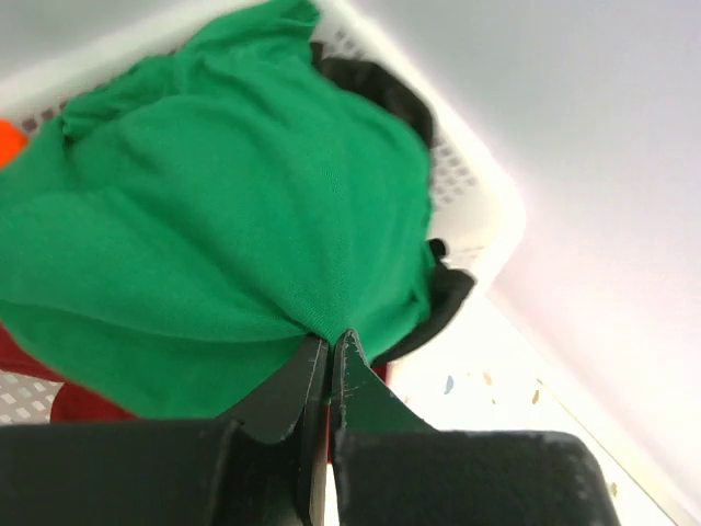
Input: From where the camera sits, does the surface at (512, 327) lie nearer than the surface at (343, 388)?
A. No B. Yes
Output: A.
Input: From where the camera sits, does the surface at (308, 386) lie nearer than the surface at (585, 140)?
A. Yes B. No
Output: A.
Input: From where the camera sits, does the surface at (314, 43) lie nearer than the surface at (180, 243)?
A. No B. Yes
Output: A.
